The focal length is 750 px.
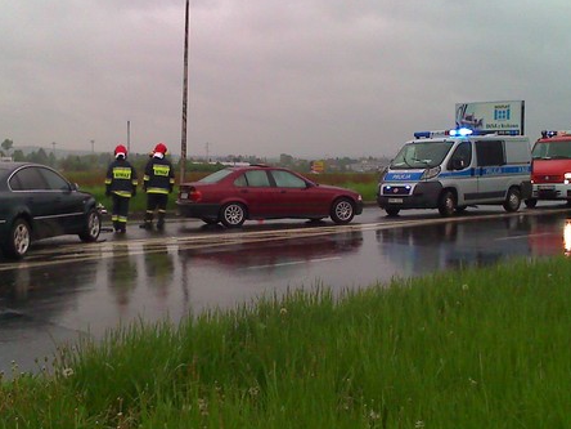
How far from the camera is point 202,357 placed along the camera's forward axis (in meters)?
5.03

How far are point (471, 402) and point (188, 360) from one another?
77.1 inches

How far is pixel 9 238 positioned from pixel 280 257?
4328 millimetres

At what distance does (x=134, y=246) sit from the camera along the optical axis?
548 inches

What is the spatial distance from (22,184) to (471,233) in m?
9.49

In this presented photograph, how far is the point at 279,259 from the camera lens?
12472 millimetres

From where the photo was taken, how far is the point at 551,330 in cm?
534

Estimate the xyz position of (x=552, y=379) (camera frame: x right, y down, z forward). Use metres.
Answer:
(1.46, 0.90, 4.13)

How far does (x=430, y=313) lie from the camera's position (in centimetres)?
604

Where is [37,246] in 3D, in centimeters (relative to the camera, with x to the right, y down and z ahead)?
(-458, 59, 1405)

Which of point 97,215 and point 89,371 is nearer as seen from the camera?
point 89,371

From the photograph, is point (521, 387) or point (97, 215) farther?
point (97, 215)

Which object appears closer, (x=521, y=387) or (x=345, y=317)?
(x=521, y=387)

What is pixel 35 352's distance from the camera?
650 cm

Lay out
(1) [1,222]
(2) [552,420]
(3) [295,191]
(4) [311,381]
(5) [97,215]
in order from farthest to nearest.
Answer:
(3) [295,191]
(5) [97,215]
(1) [1,222]
(4) [311,381]
(2) [552,420]

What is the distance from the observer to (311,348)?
16.5ft

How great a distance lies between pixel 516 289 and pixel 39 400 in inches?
182

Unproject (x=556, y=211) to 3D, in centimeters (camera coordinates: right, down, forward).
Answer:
(846, -8, 2346)

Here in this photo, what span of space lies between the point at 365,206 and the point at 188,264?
17027 millimetres

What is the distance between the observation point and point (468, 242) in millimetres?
14901

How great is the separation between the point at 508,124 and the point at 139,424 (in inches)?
1410

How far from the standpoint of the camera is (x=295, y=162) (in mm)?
29751

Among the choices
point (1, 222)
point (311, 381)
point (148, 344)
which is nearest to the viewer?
point (311, 381)
